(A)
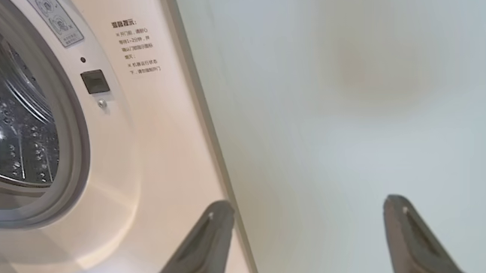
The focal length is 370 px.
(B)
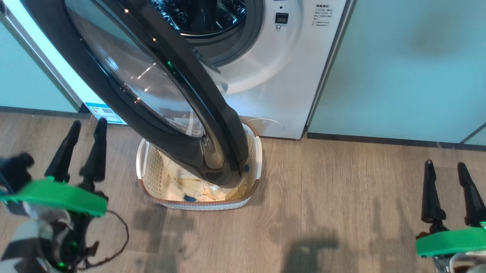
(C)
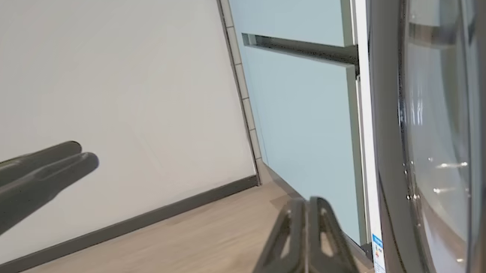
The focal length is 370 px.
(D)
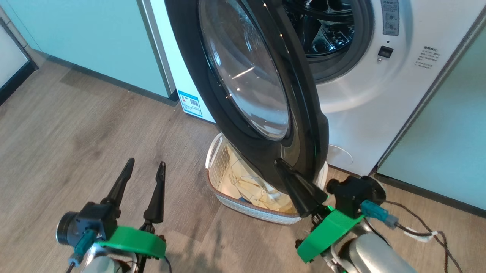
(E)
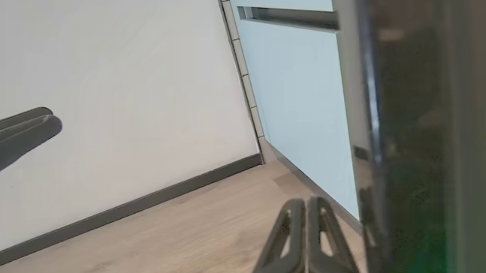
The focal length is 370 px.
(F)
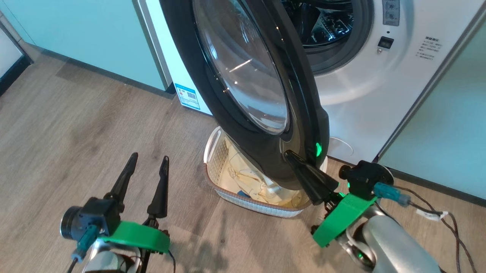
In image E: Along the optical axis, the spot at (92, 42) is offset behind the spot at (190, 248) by 0.15 m.
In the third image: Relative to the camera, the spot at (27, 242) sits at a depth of 1.15 m.
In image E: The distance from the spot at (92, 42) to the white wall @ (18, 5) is 0.18 m.
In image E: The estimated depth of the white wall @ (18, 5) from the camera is 1.02 m.
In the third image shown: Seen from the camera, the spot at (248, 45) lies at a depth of 1.09 m.
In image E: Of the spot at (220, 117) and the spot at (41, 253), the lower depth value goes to the spot at (41, 253).
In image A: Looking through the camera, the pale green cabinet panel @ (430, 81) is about 0.30 m away.
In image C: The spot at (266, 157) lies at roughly 1.26 m from the camera.
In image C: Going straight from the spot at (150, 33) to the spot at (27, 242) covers 0.70 m.
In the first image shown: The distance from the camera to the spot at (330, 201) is 0.38 m.
